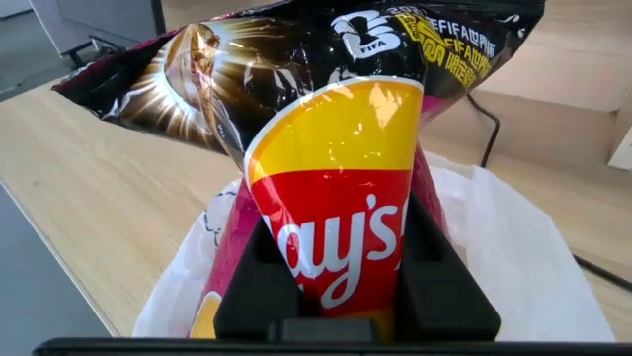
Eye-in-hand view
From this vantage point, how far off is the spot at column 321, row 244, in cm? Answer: ~7.3 cm
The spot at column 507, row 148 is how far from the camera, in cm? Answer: ~40.3 cm
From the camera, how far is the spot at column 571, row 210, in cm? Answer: ~32.0 cm
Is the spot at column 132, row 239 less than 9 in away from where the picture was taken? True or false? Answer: false
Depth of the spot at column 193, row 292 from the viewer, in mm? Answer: ~232 mm
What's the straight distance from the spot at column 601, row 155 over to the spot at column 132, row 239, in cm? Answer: ~54.9 cm
